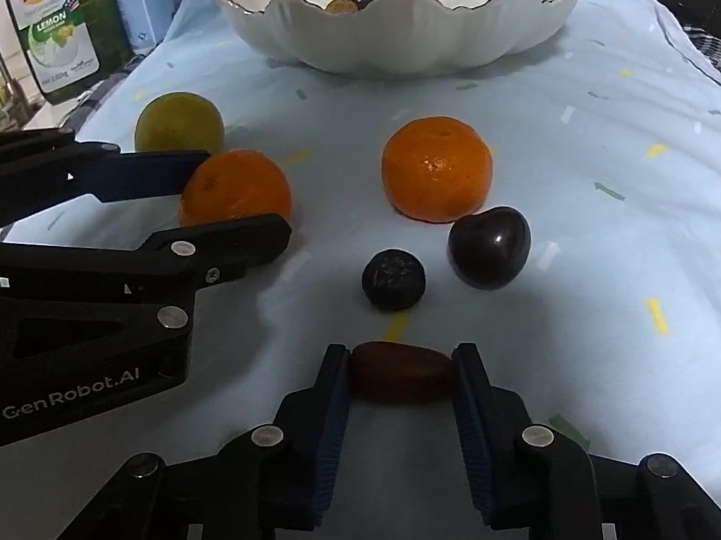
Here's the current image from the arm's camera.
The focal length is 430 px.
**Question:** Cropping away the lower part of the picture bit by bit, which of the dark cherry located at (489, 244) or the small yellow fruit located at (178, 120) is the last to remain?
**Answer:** The small yellow fruit.

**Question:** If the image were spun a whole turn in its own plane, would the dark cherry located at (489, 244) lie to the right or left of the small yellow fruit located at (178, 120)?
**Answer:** Right.

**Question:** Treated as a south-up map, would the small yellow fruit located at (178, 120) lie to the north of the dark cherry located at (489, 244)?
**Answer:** No.

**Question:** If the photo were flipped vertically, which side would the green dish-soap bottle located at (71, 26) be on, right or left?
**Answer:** Left.

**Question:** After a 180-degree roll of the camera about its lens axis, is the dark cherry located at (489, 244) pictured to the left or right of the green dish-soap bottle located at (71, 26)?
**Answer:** Left.

